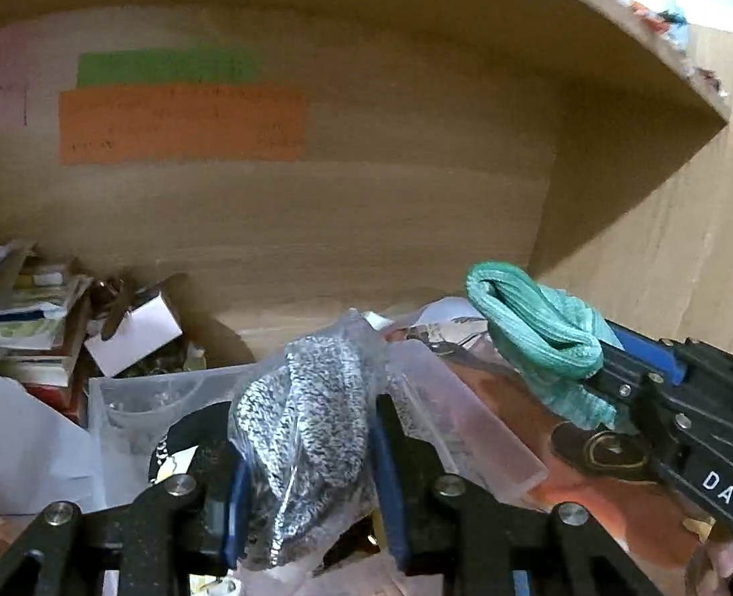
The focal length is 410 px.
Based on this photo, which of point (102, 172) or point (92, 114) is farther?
point (102, 172)

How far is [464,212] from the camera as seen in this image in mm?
441

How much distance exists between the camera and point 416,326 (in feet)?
1.609

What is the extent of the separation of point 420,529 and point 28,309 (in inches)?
10.27

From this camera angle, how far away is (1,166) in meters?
0.218

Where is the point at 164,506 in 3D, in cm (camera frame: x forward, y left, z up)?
(6.8, 4.0, -4.2)

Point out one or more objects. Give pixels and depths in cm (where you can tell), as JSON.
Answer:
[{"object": "clear plastic bin", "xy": [143, 407]}, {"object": "green cloth", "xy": [538, 327], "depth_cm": 13.5}, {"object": "clear plastic bag", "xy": [303, 427]}]

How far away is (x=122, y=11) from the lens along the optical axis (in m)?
0.211

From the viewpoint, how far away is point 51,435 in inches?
8.22

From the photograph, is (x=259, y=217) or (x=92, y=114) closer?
(x=92, y=114)

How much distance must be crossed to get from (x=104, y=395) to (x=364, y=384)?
0.193 meters

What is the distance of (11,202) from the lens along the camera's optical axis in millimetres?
235

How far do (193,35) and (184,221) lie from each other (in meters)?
0.157

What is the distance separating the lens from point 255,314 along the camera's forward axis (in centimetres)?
39.0

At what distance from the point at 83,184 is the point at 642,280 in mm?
536

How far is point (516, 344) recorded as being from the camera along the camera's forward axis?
132 millimetres

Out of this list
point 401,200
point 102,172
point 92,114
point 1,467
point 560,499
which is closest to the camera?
point 1,467

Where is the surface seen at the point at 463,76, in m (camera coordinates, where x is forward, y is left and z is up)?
(0.359, -0.102, 0.218)
